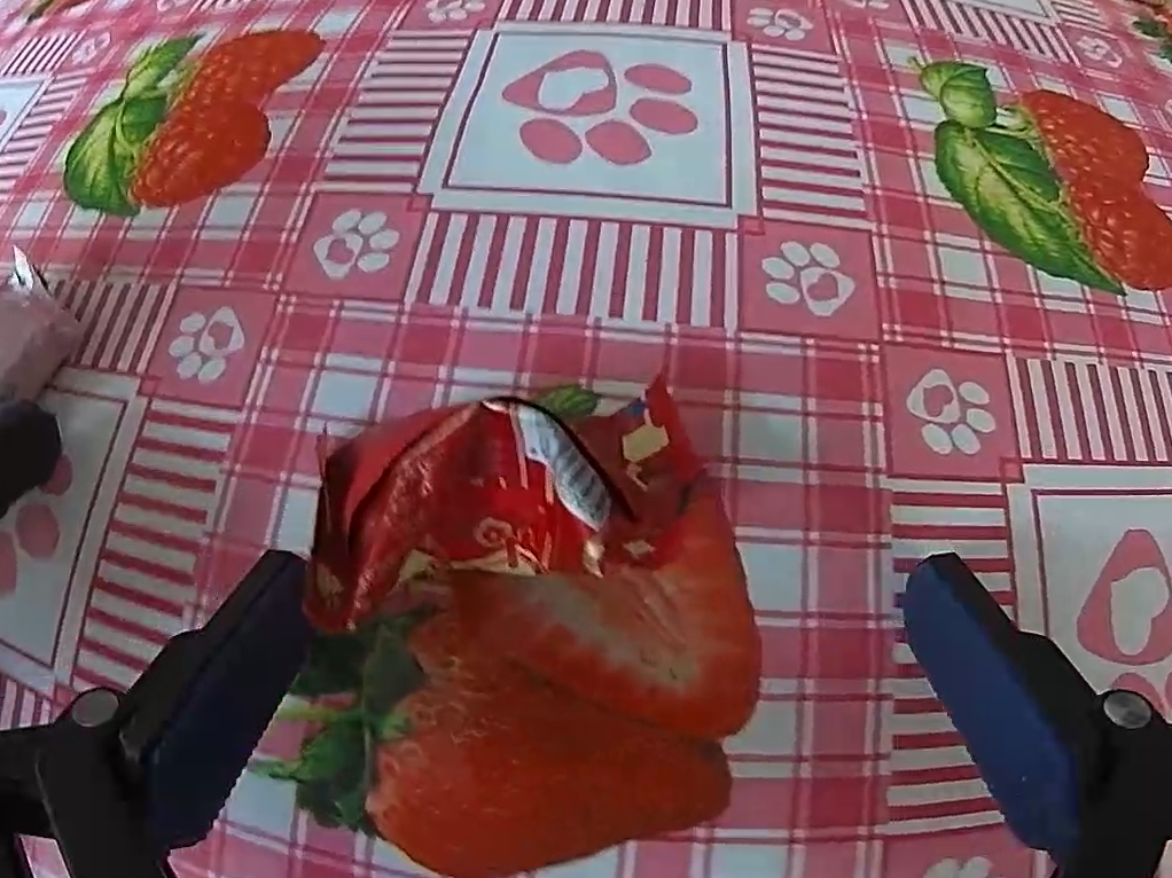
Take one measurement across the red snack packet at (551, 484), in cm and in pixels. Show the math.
Actual span ≈ 6.3 cm
Edges: (315, 535), (694, 454)
Span in the image = √((694 − 315)² + (535 − 454)²) = 388 px
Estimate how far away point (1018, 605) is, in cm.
11.0
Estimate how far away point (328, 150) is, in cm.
16.5
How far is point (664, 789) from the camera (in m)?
0.10
